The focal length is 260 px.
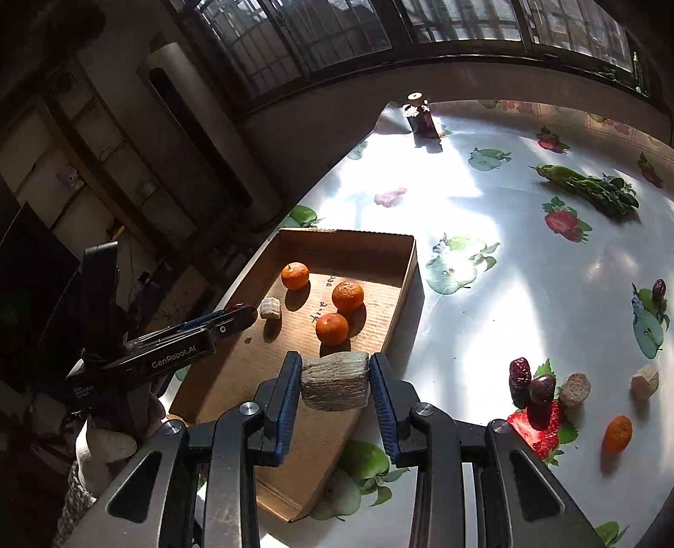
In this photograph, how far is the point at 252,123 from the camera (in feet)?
5.342

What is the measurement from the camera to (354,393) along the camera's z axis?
0.350 feet

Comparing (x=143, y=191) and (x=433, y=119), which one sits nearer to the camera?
(x=433, y=119)

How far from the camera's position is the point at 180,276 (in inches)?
58.74

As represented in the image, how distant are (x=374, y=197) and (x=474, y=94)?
970mm

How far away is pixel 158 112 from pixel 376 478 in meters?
2.094

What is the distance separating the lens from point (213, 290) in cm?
172.1

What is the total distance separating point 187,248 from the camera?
1.390 meters

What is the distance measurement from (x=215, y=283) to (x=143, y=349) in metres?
1.720

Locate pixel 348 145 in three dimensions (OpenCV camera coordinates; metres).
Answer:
(0.070, -0.785, 1.452)

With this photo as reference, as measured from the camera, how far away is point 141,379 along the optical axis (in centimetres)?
11.8

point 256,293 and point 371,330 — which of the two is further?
point 256,293

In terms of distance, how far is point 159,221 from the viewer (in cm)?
155.5

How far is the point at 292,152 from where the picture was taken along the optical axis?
1.705 m

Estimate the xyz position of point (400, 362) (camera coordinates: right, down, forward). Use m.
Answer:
(0.059, 0.082, 0.227)

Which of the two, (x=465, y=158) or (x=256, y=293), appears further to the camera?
(x=465, y=158)

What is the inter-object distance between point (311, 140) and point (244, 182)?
1.894ft
